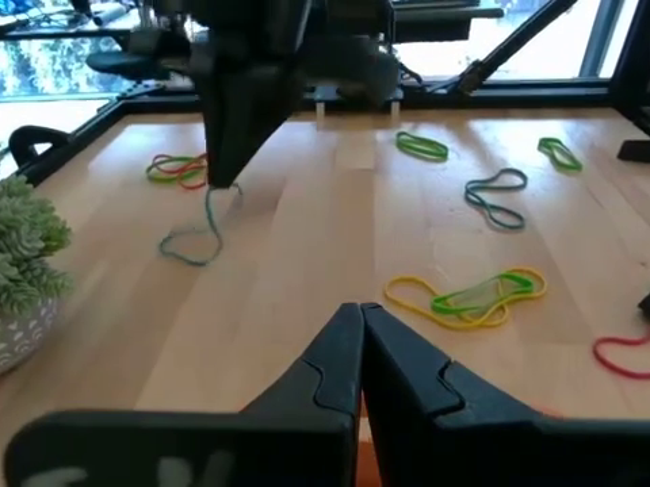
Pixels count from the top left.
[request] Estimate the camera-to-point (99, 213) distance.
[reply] From where the picture was taken, point (99, 213) is about 0.433 m away.
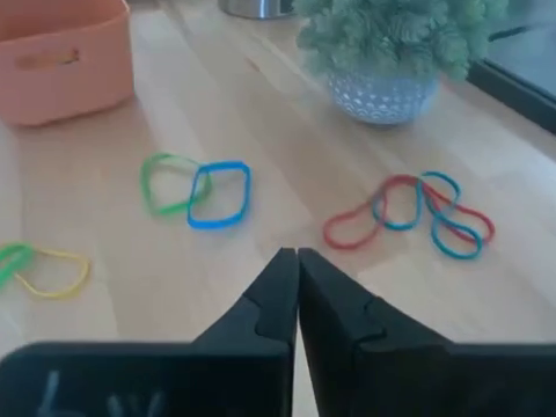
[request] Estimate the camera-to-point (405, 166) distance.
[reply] From where the picture was taken, point (405, 166) is about 0.309 m away.
